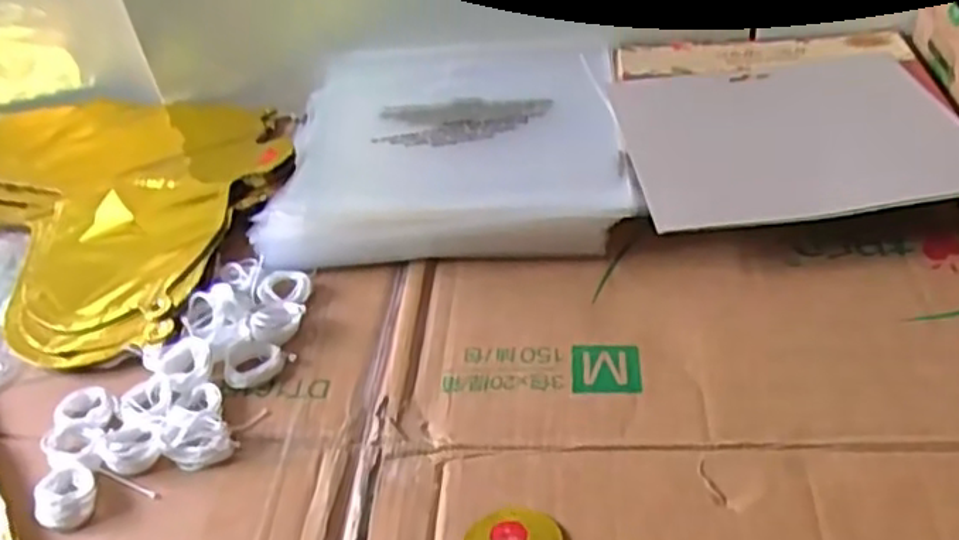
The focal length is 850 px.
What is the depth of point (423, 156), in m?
0.548
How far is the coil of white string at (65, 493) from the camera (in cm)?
38.6
